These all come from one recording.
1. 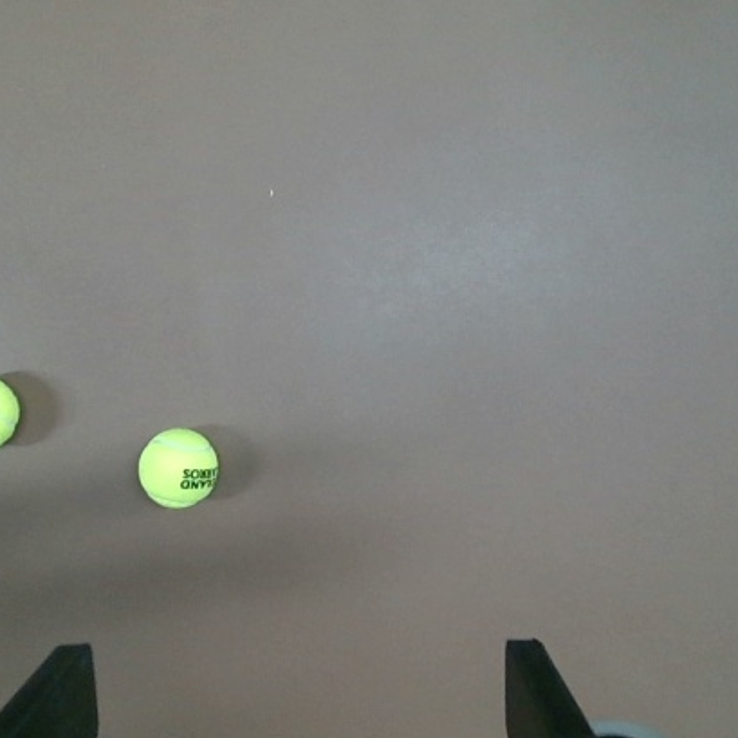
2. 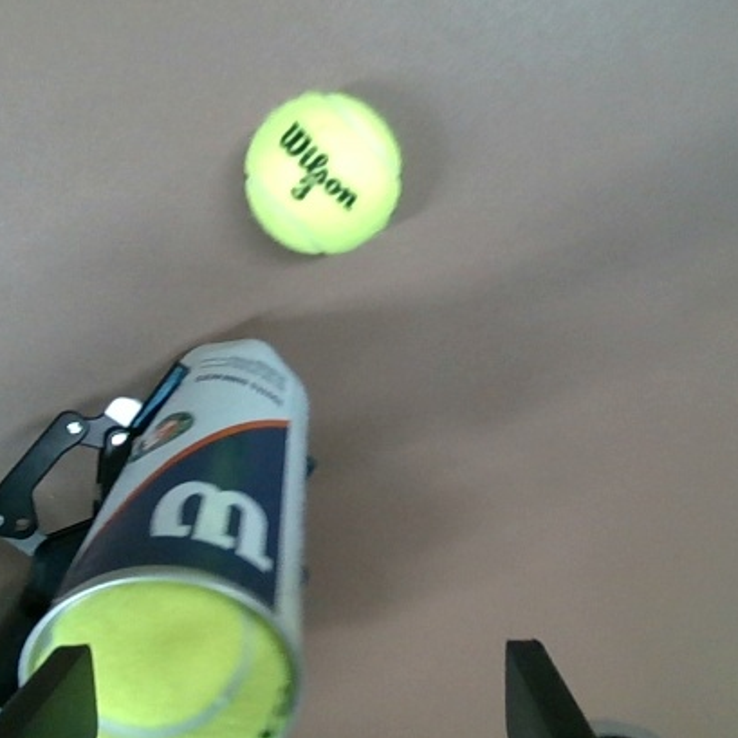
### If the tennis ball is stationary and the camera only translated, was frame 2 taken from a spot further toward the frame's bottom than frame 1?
Yes.

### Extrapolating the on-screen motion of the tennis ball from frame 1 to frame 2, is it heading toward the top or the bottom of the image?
The top.

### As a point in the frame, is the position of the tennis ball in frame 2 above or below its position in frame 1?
Above.

